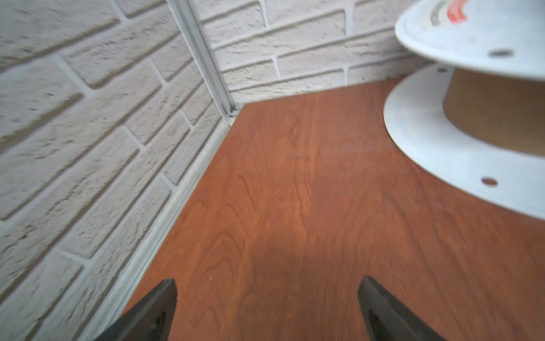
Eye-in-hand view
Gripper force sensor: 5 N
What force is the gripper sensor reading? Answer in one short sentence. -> The gripper force sensor reads 5 N.
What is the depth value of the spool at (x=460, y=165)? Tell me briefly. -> Depth: 20.1 cm.
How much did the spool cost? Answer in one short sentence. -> I can't tell the spool's price from a photo.
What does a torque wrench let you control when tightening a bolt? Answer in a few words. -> How much torque is applied
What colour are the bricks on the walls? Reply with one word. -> White
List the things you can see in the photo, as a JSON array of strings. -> ["spool", "wood-grain surface", "brick-patterned walls", "gripper fingers"]
